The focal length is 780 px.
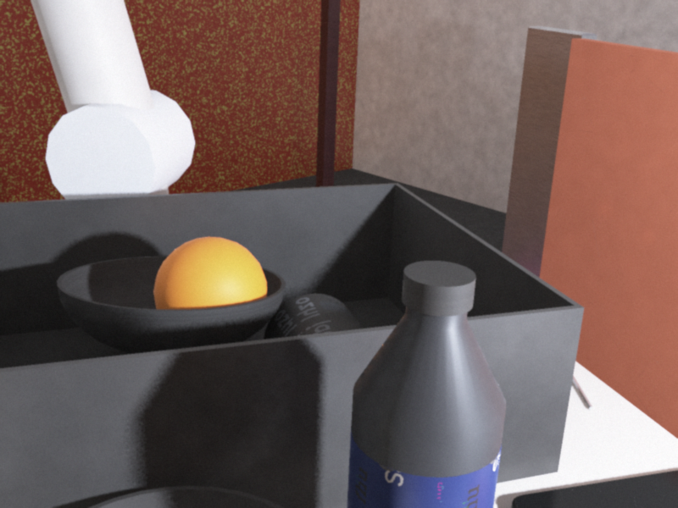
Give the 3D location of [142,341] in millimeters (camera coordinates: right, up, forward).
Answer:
(-131, -58, 519)

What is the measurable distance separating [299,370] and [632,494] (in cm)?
23.0

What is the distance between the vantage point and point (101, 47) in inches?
27.69

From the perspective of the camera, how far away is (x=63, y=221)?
65.4 cm

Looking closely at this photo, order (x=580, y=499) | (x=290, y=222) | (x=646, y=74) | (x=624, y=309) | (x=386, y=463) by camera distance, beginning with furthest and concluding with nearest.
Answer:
(x=624, y=309), (x=646, y=74), (x=290, y=222), (x=580, y=499), (x=386, y=463)

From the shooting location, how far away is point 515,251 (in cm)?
201.7

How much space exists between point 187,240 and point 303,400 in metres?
0.30

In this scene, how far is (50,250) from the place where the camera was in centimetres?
65.8

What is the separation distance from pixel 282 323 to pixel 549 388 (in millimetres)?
194

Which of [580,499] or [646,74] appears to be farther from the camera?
[646,74]

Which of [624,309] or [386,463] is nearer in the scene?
[386,463]

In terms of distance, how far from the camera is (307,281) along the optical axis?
0.74 metres

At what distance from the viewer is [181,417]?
1.366 feet

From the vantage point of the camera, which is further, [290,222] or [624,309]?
[624,309]

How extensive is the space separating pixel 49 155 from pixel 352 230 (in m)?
0.29

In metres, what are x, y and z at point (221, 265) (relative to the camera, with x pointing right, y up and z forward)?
(-0.081, -0.008, 0.540)

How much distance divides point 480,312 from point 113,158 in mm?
358

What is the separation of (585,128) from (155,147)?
0.56m

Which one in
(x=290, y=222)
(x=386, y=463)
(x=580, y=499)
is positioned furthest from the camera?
(x=290, y=222)

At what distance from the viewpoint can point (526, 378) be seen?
19.04 inches

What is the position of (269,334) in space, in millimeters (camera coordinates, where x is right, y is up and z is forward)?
(-52, -60, 582)

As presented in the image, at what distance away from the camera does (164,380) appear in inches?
15.97

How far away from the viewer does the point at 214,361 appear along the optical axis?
1.349 feet
